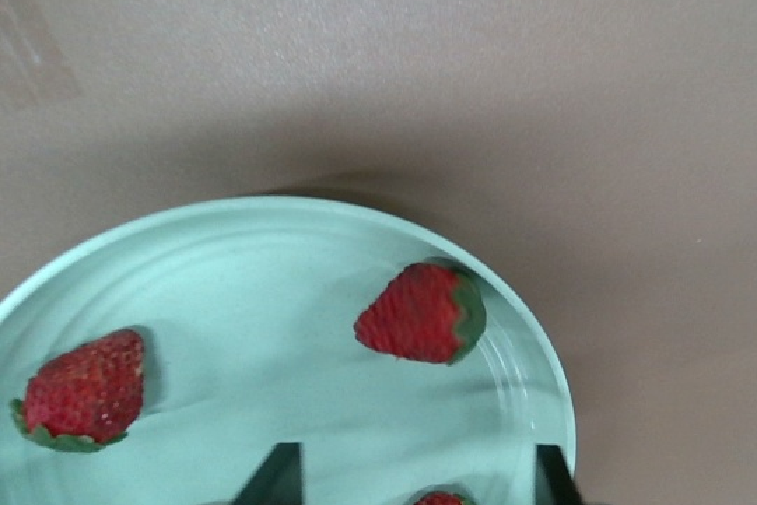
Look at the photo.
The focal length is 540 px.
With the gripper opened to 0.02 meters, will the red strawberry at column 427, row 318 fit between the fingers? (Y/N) N
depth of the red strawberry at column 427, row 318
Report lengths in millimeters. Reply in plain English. The estimated depth of the red strawberry at column 427, row 318 from the camera is 163 millimeters.
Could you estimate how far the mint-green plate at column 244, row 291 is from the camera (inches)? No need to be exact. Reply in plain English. The distance from the camera to the mint-green plate at column 244, row 291 is 7 inches.
